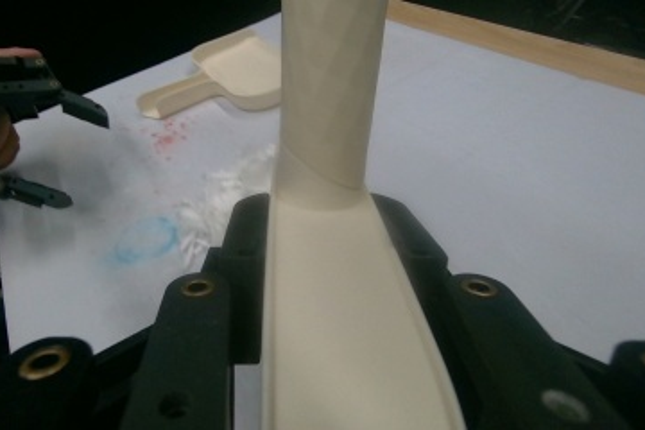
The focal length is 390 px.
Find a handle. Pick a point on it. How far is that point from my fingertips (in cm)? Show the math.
Where the fingertips would meet: pixel (315, 237), depth ~ 11.2 cm
Handle: pixel (162, 103), depth ~ 40.6 cm
Ahead = object depth - fingertip depth = 40.6 - 11.2 = 29.4 cm
Right of the fingertips ~ -13.6 cm
Down from the fingertips ~ -12.3 cm
Distance = sqrt(ahead**2 + right**2 + down**2) = sqrt(29.4**2 + (-13.6)**2 + (-12.3)**2) = 34.6 cm
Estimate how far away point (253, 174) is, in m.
0.316
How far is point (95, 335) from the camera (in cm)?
24.3
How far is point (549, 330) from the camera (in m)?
0.202
